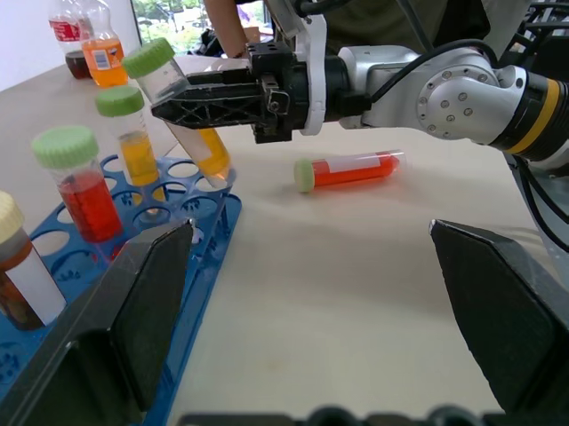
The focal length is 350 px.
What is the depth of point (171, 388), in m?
0.21
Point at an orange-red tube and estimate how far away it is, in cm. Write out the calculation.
Location: (351, 169)
Edges: (294, 177), (398, 167)
Apparent span = sqrt((398 - 294)^2 + (177 - 167)^2) = 104 px
Real span ≈ 11.3 cm
Distance = focal length * real span / apparent span = 350 * 11.3 / 104 = 38.0 cm
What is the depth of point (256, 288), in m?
0.28
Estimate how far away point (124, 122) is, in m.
0.26
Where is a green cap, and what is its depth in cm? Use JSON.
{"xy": [120, 101], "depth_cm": 25.0}
